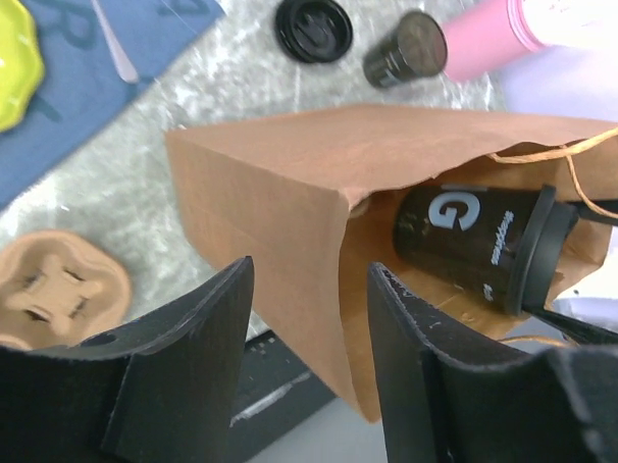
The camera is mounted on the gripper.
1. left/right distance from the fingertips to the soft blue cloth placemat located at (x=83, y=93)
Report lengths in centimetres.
left: 23.6 cm
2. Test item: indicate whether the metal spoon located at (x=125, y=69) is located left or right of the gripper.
left
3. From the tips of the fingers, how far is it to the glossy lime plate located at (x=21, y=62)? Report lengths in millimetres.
372 mm
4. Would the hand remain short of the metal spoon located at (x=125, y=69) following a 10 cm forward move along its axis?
yes
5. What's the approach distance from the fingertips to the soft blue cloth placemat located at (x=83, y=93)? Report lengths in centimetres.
26.1 cm
